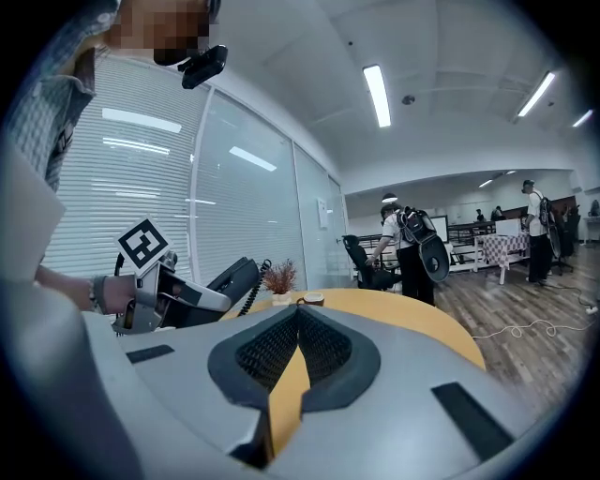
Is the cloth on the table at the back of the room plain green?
No, that cloth has a checked pattern in a pale colour and a darker reddish one.
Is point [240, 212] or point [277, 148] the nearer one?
point [240, 212]
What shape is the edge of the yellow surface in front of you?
Its edge is curved and rounded.
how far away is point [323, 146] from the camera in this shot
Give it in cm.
256.7
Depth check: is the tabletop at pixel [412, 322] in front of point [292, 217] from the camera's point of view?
Yes
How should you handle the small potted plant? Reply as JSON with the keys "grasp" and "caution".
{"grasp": "hold it gently by the pot", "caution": "keep it upright and avoid squeezing the reddish foliage"}
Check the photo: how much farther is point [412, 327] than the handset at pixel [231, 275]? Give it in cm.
14.0
